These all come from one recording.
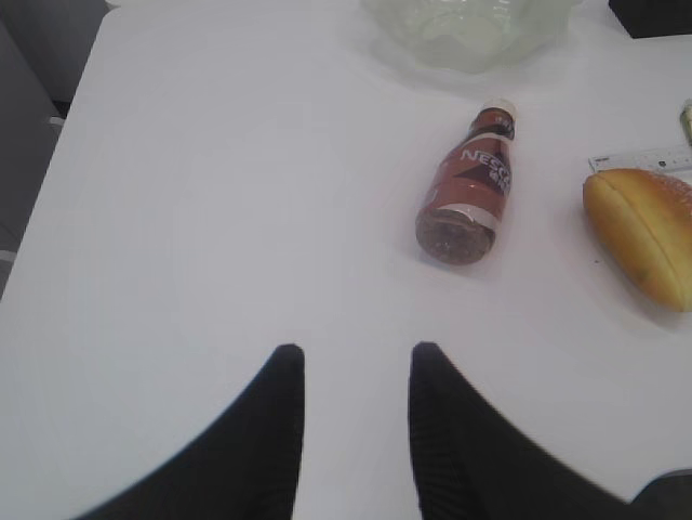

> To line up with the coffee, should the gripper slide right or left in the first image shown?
right
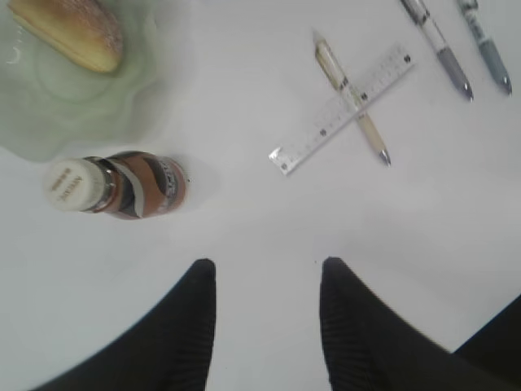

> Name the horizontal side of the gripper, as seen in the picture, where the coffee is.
left
